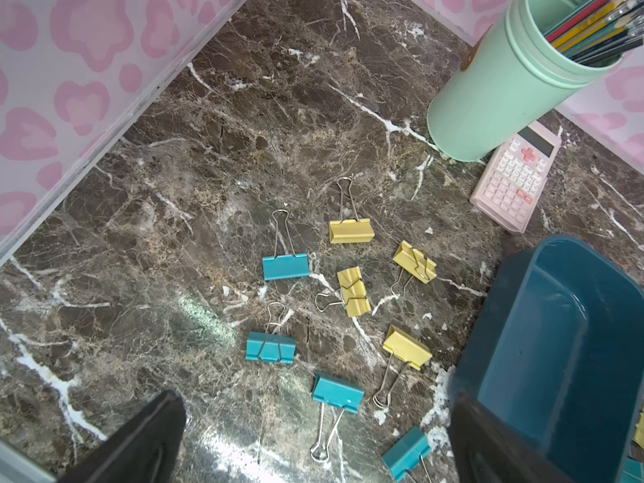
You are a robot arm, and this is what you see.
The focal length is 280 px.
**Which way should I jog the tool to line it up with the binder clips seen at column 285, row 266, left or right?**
left

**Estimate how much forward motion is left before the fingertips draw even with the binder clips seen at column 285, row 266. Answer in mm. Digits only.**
205

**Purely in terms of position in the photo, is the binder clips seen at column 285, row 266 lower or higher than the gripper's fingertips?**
higher

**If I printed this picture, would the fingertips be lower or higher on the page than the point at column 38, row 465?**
higher

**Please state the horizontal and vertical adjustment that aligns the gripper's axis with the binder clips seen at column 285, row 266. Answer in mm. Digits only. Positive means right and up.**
-32, -69

